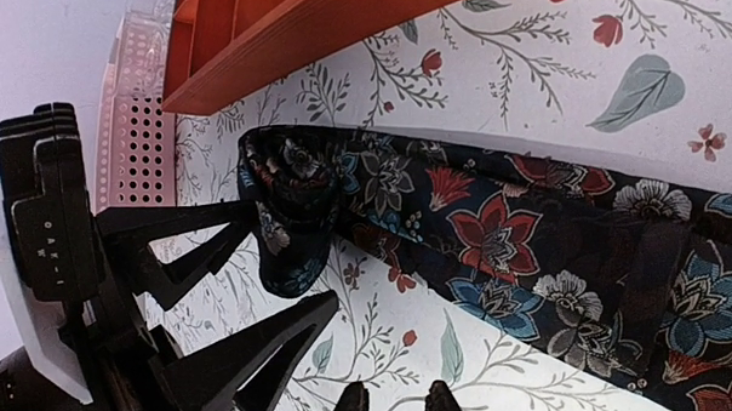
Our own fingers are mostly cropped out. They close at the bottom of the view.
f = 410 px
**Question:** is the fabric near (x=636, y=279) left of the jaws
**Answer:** No

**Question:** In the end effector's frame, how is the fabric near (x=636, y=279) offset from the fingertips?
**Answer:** Right 6.5 cm, up 2.3 cm, forward 1.3 cm

